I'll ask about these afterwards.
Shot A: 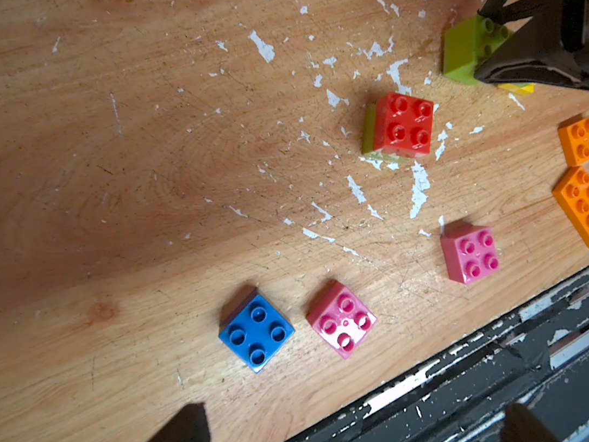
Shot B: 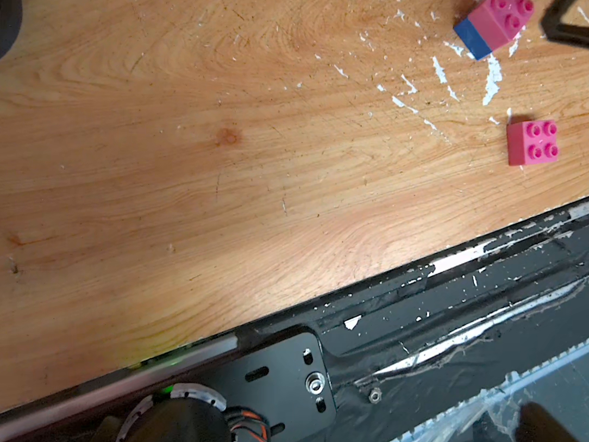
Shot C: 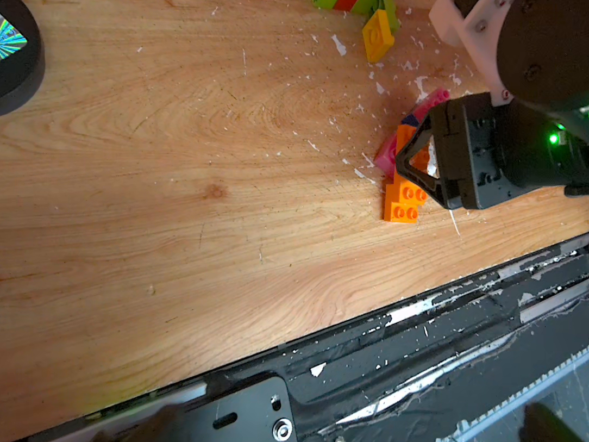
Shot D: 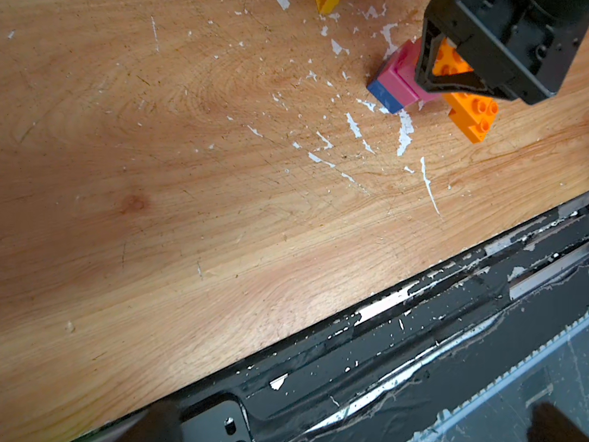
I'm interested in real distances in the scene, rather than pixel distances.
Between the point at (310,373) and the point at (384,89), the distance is 214 mm.
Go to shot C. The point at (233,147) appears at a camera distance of 293 mm.
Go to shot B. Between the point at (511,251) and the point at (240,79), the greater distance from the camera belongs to the point at (511,251).
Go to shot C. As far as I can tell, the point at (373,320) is 309 mm from the camera.
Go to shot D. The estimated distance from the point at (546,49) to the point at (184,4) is 226 mm.
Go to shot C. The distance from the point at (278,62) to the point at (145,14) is 101 mm.
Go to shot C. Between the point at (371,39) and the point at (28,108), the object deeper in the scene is the point at (371,39).
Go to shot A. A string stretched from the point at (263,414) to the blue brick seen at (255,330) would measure 59 mm.
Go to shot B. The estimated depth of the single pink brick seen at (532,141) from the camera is 258 mm.
